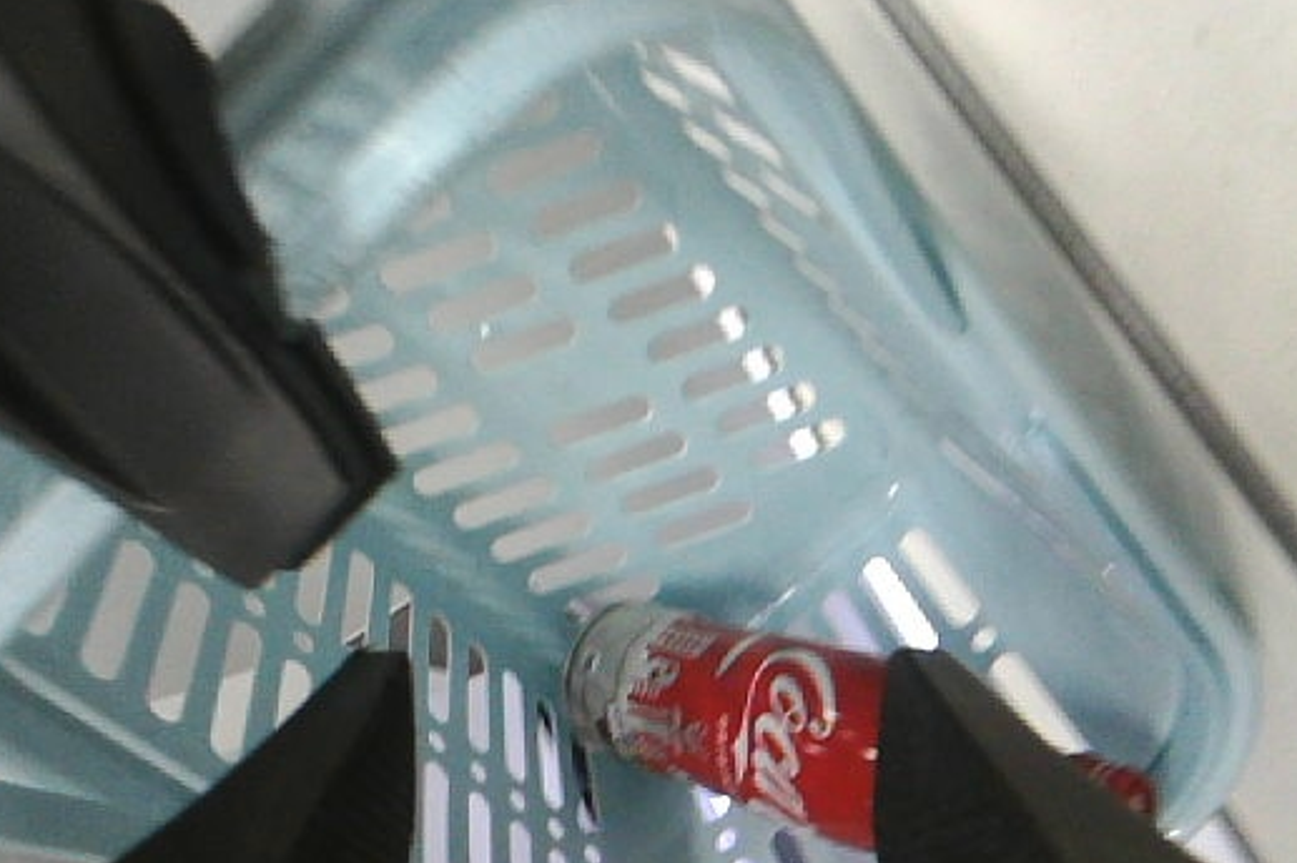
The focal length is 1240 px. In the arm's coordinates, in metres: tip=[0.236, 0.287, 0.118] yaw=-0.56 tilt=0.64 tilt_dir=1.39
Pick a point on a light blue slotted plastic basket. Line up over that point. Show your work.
Light blue slotted plastic basket: at (673, 352)
Going straight down, the gripper lands at: (847, 732)
Offset right in the image: about -0.062 m
Offset up in the image: about 0.122 m
Image right, in the arm's axes = (cos(yaw), sin(yaw)) = (cos(-0.56), sin(-0.56)) = (0.847, -0.531)
Image up, in the arm's axes = (-sin(yaw), cos(yaw)) = (0.531, 0.847)
Move = offset right * image right + offset up * image up = -0.062 * (0.847, -0.531) + 0.122 * (0.531, 0.847) = (0.012, 0.136) m
Target = tip + move = (0.236, 0.287) + (0.012, 0.136) = (0.248, 0.423) m
Distance to move = sqrt(0.012^2 + 0.136^2) = 0.137 m
Already lined up (within 0.02 m)? 0.137 >= 0.02, so no
